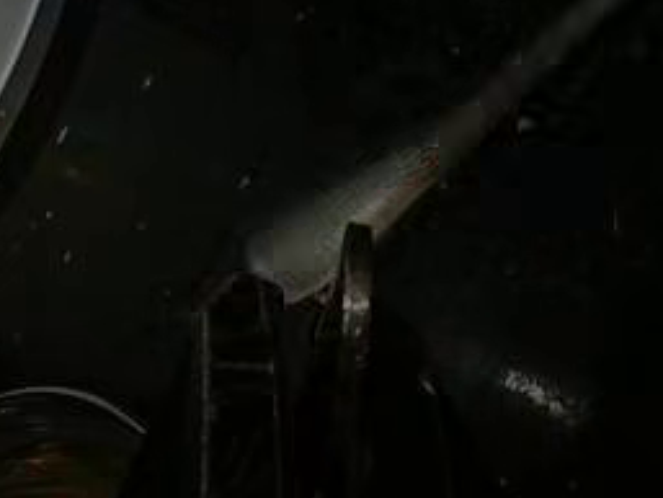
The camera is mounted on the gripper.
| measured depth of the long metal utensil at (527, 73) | 21.7 centimetres |
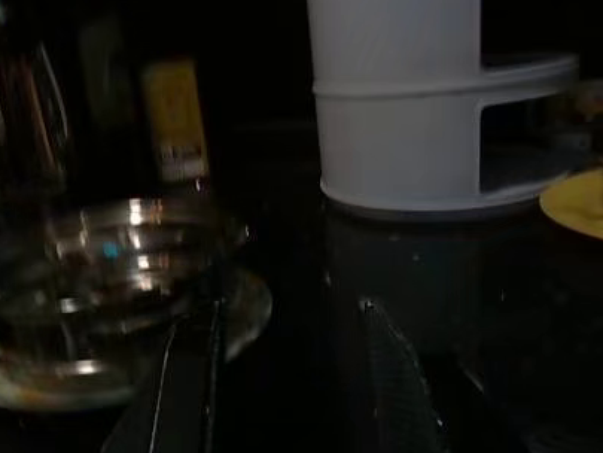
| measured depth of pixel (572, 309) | 35.7 centimetres |
